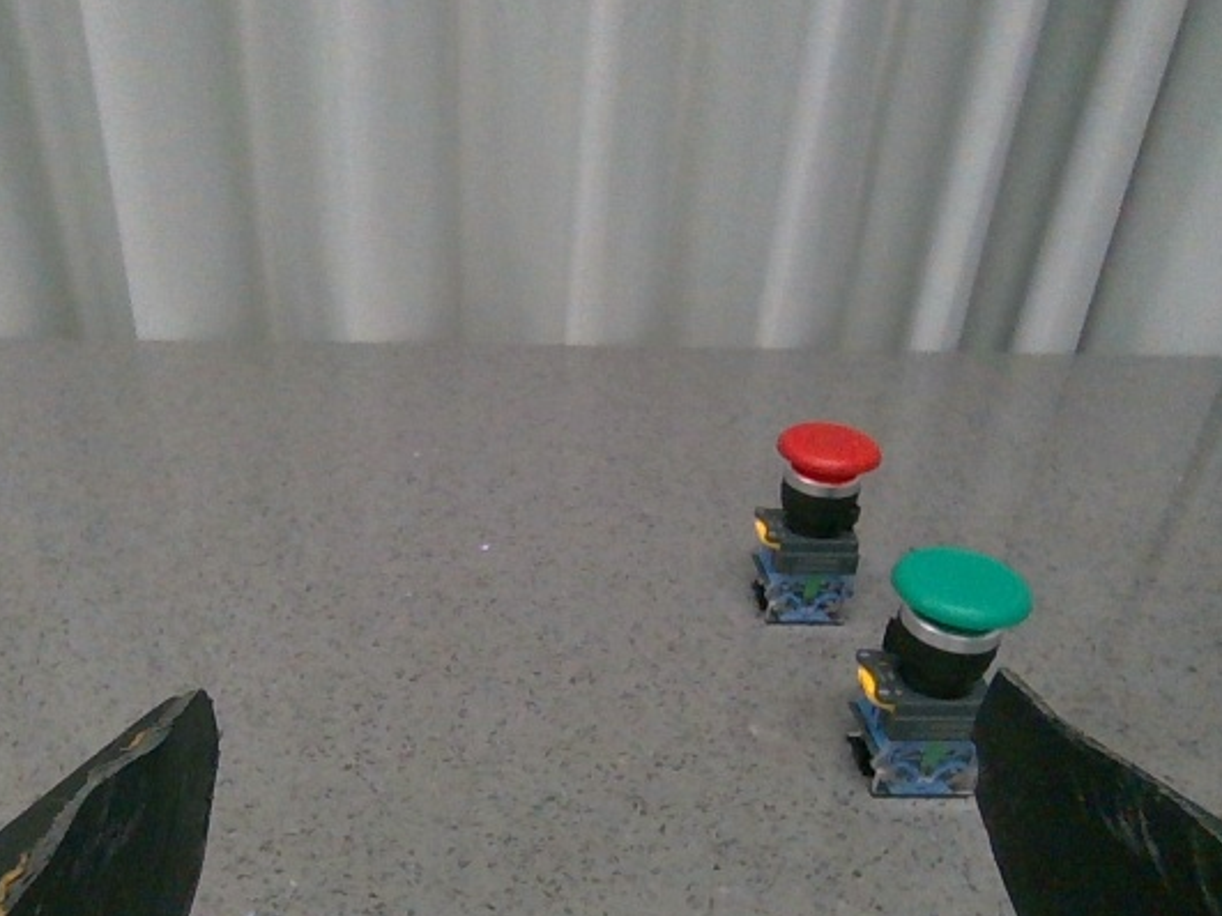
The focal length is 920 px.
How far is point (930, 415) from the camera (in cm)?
57.1
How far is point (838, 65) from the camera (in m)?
0.58
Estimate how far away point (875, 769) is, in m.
0.29
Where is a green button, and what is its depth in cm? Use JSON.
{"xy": [960, 588], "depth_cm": 26.2}
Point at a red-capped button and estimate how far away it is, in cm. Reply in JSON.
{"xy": [827, 449], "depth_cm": 34.2}
